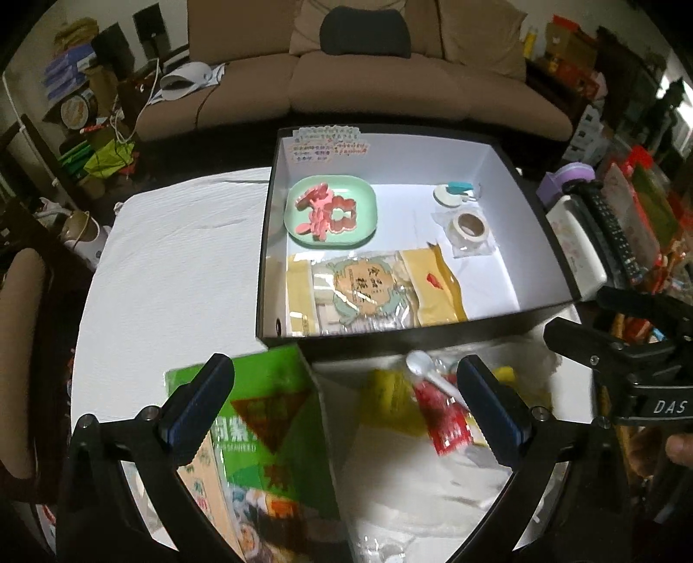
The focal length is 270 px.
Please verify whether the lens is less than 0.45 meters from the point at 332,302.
yes
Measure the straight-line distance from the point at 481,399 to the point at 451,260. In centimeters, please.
29.6 centimeters
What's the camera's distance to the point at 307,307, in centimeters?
28.9 centimeters
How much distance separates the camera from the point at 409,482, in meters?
0.195 meters
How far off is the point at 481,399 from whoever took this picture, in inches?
3.3 inches
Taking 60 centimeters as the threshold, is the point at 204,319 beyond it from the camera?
no
